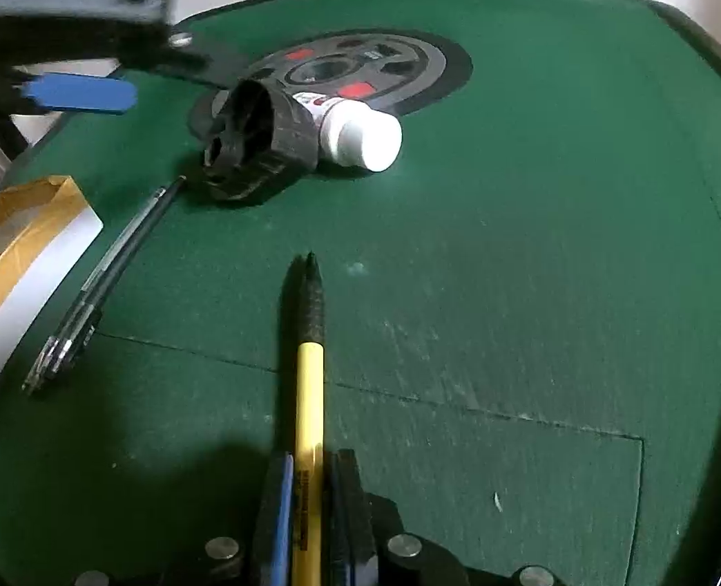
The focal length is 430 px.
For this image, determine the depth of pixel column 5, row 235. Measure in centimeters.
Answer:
Approximately 26.4 cm.
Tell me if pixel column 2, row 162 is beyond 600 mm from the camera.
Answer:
Yes.
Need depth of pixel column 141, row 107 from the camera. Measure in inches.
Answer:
Pixel column 141, row 107 sits about 15.0 in away.
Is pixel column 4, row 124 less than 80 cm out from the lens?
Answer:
No.
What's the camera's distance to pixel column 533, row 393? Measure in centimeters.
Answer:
About 12.8 cm from the camera.
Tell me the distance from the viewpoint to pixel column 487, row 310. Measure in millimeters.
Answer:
Depth: 151 mm.
